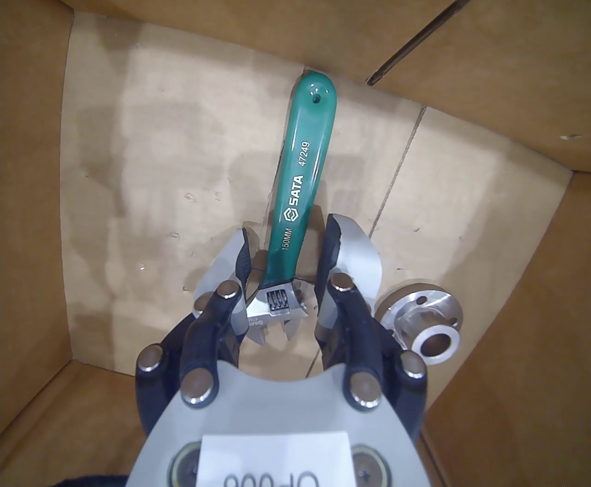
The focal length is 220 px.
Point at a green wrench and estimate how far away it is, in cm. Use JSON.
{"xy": [275, 301], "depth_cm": 13.0}
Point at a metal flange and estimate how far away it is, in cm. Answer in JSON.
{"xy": [423, 317], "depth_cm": 12.8}
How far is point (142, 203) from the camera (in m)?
0.117
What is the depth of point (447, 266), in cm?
12.7
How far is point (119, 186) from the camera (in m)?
0.114
